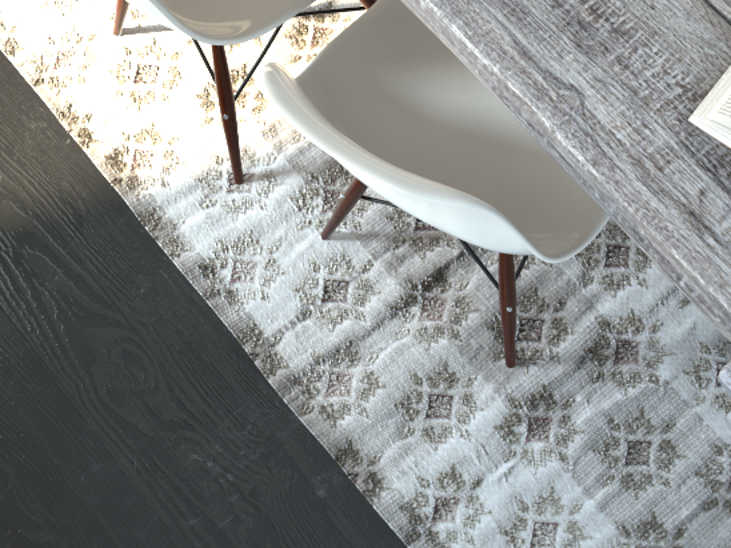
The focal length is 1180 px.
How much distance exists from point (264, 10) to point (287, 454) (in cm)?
71

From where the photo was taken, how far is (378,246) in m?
2.03

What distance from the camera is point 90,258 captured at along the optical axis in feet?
6.79

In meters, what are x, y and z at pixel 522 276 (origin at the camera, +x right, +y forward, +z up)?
(0.26, 1.99, 0.00)

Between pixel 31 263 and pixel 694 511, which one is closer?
pixel 694 511

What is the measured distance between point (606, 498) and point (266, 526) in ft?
1.78

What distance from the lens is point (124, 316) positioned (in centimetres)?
203

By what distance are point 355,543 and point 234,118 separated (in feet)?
2.36

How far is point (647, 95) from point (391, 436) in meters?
0.86

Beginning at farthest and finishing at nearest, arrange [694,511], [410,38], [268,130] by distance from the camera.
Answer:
[268,130]
[694,511]
[410,38]

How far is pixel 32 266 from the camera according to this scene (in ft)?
6.79

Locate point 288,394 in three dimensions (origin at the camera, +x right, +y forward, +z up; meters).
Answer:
(-0.13, 1.95, -0.20)

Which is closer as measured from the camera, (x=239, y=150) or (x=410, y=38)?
(x=410, y=38)

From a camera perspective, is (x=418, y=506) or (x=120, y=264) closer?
(x=418, y=506)

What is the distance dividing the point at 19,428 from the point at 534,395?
0.85m

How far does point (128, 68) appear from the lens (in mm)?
2178

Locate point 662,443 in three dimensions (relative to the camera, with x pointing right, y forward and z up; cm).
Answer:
(48, 188, -27)

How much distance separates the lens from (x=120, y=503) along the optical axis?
75.9 inches

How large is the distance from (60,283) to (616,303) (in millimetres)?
951

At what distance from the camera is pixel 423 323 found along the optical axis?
1976 mm

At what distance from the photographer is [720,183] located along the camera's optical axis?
47.0 inches

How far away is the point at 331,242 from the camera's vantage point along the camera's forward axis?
6.70ft

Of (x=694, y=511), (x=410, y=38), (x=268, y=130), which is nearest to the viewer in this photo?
(x=410, y=38)
